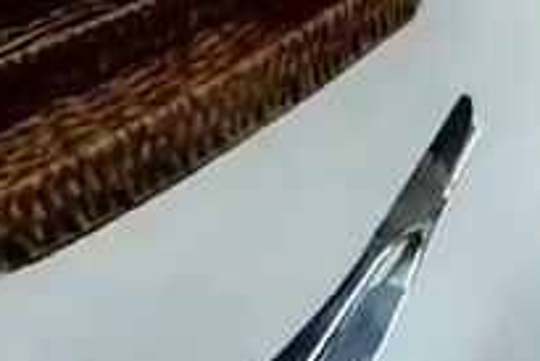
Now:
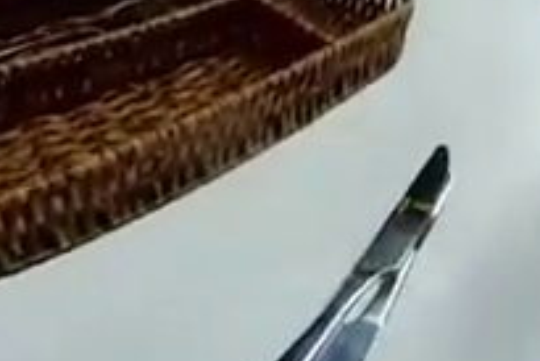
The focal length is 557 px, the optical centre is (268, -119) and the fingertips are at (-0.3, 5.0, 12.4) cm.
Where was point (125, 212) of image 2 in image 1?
[144, 188]
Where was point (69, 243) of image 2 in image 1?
[91, 225]
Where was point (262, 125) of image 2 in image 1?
[278, 88]
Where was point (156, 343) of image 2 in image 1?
[180, 320]
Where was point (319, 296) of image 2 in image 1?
[344, 261]
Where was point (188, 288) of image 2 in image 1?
[210, 261]
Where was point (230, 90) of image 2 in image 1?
[244, 56]
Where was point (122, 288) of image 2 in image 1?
[144, 268]
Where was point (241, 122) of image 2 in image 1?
[256, 87]
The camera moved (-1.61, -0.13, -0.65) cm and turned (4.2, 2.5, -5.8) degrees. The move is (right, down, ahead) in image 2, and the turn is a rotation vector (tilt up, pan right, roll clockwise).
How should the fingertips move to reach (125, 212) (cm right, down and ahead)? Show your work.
Same point in image 1: (144, 188)
Lens distortion: large, but it has little effect on this depth
With the camera's turn undone = (144, 188) rotated by (-4.2, -2.5, 5.8) degrees = (78, 231)
Parallax in x = 78 − 125 = -47 px
Pixels from centre = 78 − 268 = -190 px
Depth = (focal length × move right − pixels from centre × move ahead) / parallax = (557 × (-1.61) − (-190) × (-0.65)) / (-47) = (-896.77 − 123.5) / (-47) = -1020.27 / (-47) = 21.7 cm
Right of the camera ≈ -6.6 cm
Down from the camera ≈ 15.2 cm
Offset = (right, down, depth) − fingertips = (-6.6, 15.2, 21.7) − (-0.3, 5.0, 12.4) = (-6.3, 10.2, 9.3) cm
Between the fingers? no
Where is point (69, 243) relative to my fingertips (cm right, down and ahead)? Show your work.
Same point in image 1: (91, 225)
Lens distortion: large, but it has little effect on this depth
With the camera's turn undone = (91, 225) rotated by (-4.2, -2.5, 5.8) degrees = (16, 268)
Parallax in x = 16 − 69 = -53 px
Pixels from centre = 16 − 268 = -252 px
Depth = (focal length × move right − pixels from centre × move ahead) / parallax = (557 × (-1.61) − (-252) × (-0.65)) / (-53) = (-896.77 − 163.8) / (-53) = -1060.57 / (-53) = 20.0 cm
Right of the camera ≈ -9.0 cm
Down from the camera ≈ 16.3 cm
Offset = (right, down, depth) − fingertips = (-9.0, 16.3, 20.0) − (-0.3, 5.0, 12.4) = (-8.7, 11.3, 7.6) cm
Between the fingers? no
